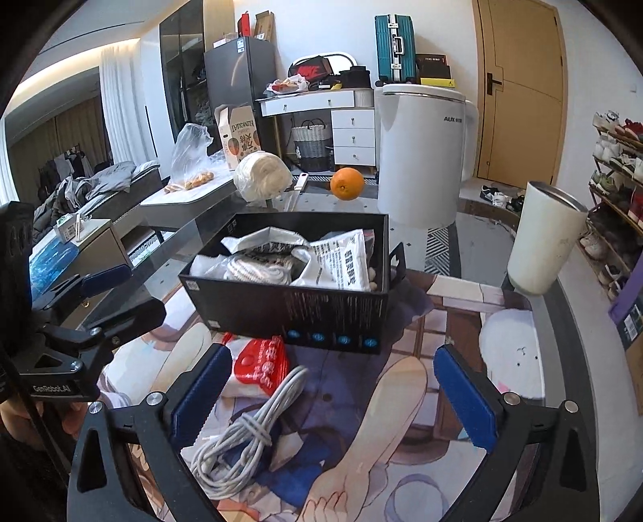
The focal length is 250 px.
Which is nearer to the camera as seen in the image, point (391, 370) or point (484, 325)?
point (391, 370)

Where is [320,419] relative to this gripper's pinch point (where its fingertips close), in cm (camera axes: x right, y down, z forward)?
(-1.1, 6.9, 3.3)

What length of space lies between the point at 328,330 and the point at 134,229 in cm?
194.3

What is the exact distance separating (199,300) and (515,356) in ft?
0.99

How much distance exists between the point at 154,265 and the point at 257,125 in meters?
2.05

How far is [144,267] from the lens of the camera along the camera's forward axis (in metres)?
0.34

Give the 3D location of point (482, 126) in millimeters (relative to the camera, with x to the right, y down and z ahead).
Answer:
(1328, -1351, 1583)

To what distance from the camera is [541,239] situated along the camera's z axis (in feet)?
0.63

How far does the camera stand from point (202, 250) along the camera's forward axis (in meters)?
0.21

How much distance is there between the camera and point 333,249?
0.734 ft

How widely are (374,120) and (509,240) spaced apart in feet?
5.45

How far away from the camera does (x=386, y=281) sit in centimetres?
16.5

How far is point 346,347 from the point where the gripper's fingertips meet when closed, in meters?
0.08

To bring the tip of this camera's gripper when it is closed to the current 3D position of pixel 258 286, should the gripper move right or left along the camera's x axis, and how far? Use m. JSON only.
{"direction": "left", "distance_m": 0.055}

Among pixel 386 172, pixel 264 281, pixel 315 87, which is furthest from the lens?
pixel 315 87

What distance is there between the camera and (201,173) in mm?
1010

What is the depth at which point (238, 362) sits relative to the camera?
0.18 meters

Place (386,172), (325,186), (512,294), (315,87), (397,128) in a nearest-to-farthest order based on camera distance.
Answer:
(512,294) → (397,128) → (386,172) → (325,186) → (315,87)

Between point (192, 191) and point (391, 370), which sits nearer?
point (391, 370)

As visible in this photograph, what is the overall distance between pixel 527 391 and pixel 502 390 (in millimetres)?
29

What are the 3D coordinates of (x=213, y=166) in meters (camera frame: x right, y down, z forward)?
(-0.625, -0.579, 1.078)

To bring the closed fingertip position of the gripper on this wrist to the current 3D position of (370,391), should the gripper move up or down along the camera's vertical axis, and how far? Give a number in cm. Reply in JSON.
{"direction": "down", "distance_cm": 5.2}

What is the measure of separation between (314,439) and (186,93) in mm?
3127

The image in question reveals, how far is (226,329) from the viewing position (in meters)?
0.22

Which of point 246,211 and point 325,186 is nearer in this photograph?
point 246,211

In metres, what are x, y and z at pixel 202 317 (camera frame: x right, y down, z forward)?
(-0.130, 0.039, 0.220)

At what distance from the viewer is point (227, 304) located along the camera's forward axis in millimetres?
195
